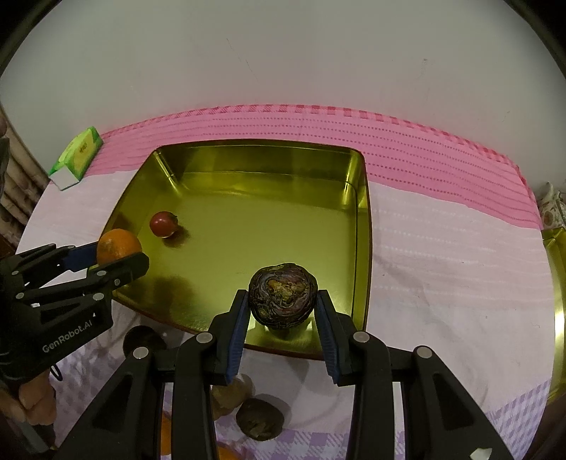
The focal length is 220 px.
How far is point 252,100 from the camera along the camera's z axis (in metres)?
0.314

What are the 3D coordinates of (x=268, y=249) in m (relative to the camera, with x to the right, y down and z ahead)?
(-0.011, 0.009, 0.195)

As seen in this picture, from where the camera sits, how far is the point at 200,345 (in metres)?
0.072

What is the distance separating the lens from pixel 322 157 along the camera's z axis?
0.653 feet

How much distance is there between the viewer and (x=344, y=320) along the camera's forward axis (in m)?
0.090

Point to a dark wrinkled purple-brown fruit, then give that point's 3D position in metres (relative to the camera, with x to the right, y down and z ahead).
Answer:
(281, 295), at (0.000, 0.028, 0.106)

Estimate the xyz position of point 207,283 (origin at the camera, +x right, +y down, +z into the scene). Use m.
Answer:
(-0.065, 0.039, 0.184)

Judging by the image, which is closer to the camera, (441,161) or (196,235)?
(196,235)

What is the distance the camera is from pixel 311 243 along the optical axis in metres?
0.195

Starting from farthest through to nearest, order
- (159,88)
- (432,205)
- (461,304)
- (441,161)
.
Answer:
(159,88)
(441,161)
(432,205)
(461,304)

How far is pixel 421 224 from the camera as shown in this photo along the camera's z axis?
0.194 metres

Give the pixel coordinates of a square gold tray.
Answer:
[361, 219]

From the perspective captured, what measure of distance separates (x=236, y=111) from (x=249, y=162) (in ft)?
0.543

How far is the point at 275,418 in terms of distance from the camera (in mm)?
112

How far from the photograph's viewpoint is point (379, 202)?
21.0 cm

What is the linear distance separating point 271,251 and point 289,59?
28.4cm

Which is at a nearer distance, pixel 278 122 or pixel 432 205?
pixel 432 205

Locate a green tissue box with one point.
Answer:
(76, 157)

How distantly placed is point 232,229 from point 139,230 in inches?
4.69

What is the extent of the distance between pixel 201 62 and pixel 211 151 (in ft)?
0.683
